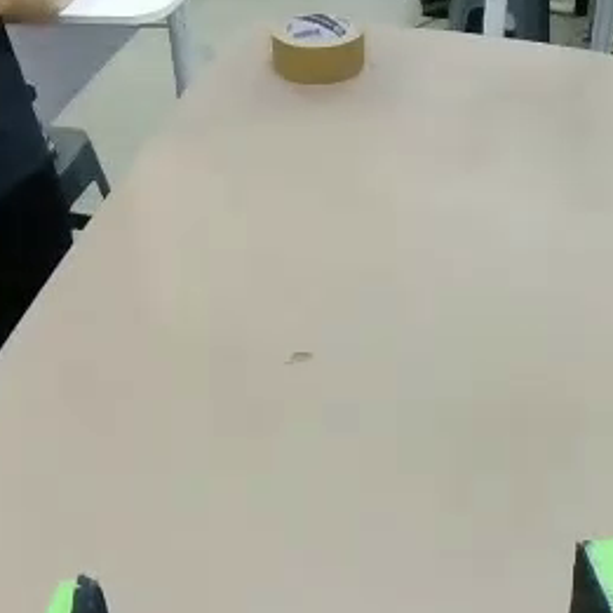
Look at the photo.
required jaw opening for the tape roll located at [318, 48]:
10.7 centimetres
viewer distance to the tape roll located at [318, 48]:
92.1 centimetres
